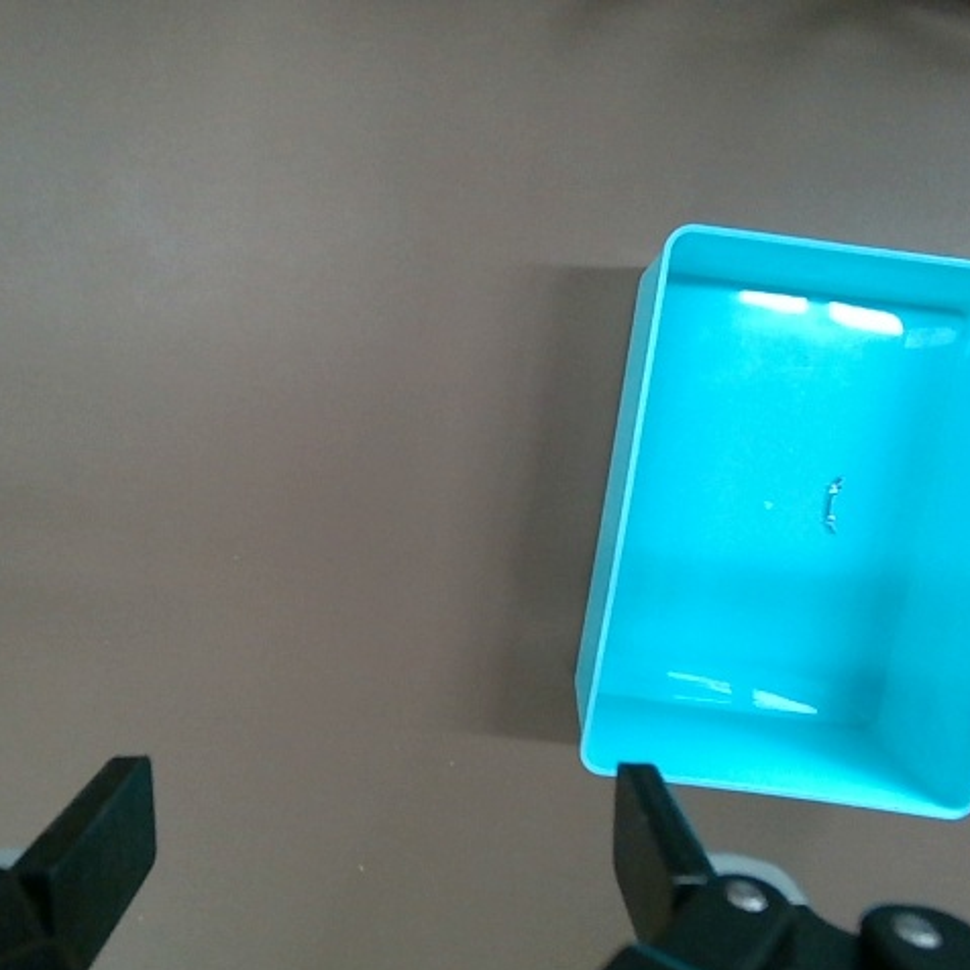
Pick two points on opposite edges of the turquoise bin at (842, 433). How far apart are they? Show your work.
Actual size: about 31.8 cm
Opposite edges: (787, 795), (875, 250)
Size in the image = sqrt((875 - 787)^2 + (795 - 250)^2) = 552 px
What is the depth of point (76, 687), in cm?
58.2
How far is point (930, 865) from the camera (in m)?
0.59
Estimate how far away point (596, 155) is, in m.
0.52
